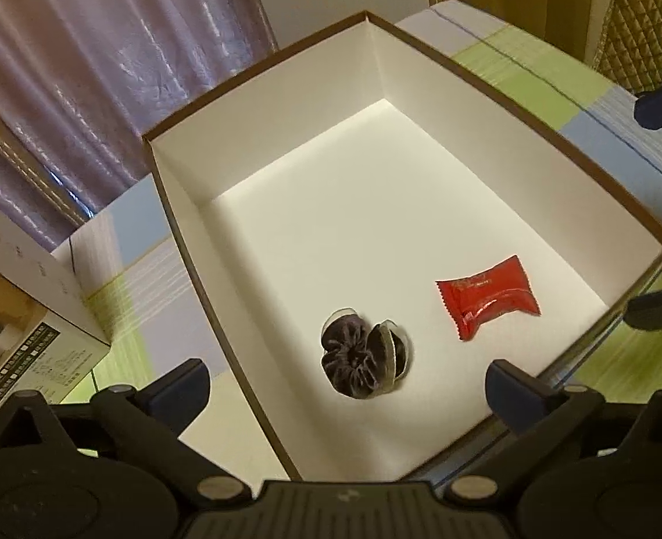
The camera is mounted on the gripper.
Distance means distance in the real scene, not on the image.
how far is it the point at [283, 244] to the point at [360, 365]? 14.7cm or so.
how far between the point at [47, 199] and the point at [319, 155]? Around 114.9cm.
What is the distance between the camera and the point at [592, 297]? Estimated at 29.3cm.
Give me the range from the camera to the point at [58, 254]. That's 46.6cm.
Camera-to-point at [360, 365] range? 28.8cm from the camera.
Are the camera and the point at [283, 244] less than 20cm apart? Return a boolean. false
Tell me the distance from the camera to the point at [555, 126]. Approximately 38.0cm.
